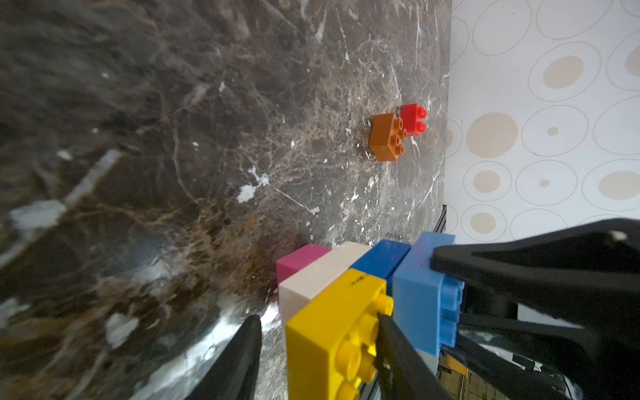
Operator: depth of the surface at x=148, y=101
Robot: 7.5 cm
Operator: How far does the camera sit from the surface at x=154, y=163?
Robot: 7.8 cm
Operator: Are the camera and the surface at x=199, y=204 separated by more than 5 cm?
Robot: yes
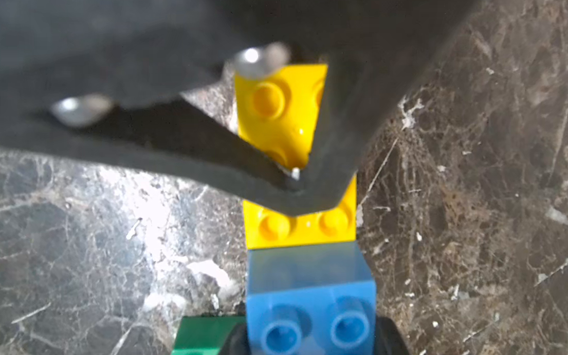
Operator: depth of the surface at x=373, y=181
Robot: 16.0 cm
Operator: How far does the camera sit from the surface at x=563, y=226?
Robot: 17.6 cm
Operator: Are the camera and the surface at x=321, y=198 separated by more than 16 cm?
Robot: no
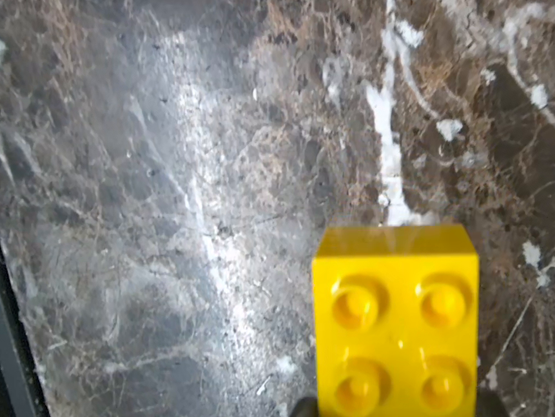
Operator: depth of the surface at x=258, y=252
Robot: 19.4 cm
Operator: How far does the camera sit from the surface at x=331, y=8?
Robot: 16.8 cm
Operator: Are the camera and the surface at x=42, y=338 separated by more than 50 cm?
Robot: no
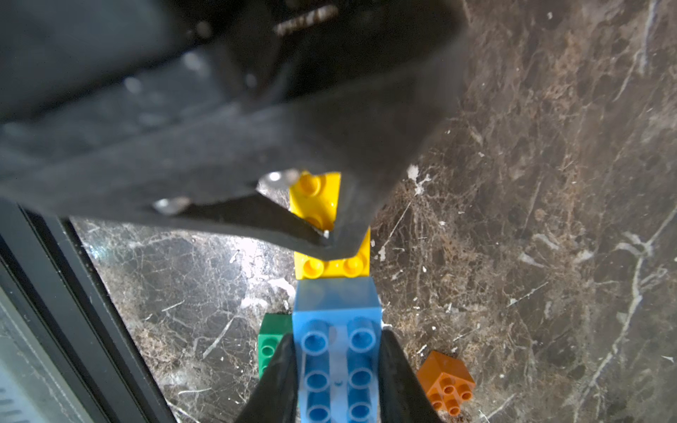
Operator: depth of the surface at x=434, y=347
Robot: 19.3 cm
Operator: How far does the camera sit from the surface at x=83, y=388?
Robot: 18.4 cm
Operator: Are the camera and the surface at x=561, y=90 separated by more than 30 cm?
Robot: no
